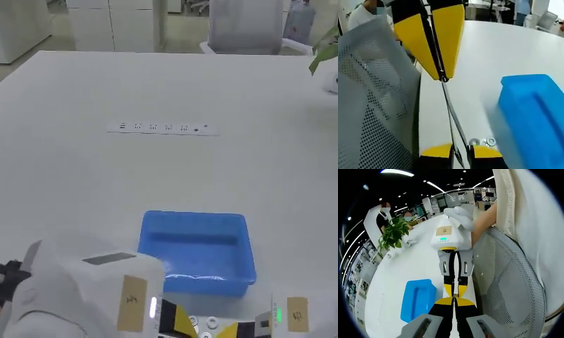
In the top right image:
(1) Can you tell how far the blue container near (542, 122) is from the camera (inches)?
Solution: 6.9 inches
(2) Tell me the depth offset from the spot at pixel (395, 55) to the white table near (506, 62). (Unit: inches)
Solution: 3.9 inches
(3) Work out how far the spot at pixel (395, 55) is from the white table near (506, 62). (Unit: inches)
Solution: 11.1 inches
(4) What is the distance between the camera and the spot at pixel (369, 59) (inches)?
Solution: 6.7 inches
(5) Estimate depth: the spot at pixel (354, 57). (Unit: inches)
Solution: 5.7 inches
(6) which is deeper the spot at pixel (482, 120) or the spot at pixel (390, 4)
Solution: the spot at pixel (482, 120)
(7) Please estimate how far the blue container near (542, 122) lies from the spot at pixel (369, 59). (Unit: inches)
Solution: 12.4 inches
(8) From where this photo was taken, how far away is the spot at pixel (360, 128) (inches)?
Solution: 5.1 inches
